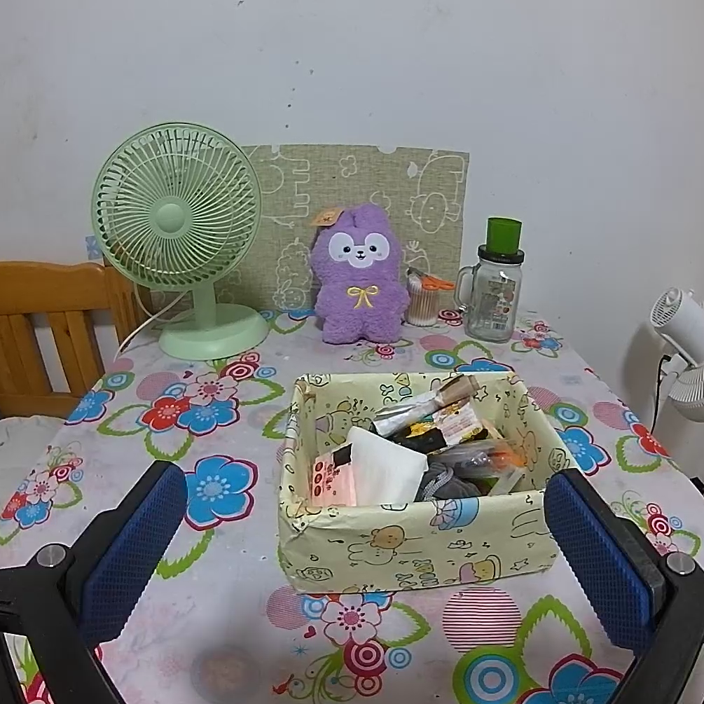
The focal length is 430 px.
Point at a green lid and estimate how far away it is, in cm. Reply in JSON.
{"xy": [504, 232], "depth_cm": 59.0}
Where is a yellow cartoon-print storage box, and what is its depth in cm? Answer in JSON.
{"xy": [469, 539], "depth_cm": 24.4}
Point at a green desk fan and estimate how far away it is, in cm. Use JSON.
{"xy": [177, 195], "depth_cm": 44.4}
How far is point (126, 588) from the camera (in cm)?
6.9
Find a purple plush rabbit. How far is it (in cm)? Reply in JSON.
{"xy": [356, 255], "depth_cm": 62.7}
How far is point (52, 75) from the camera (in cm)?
51.3
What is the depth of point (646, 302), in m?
0.808
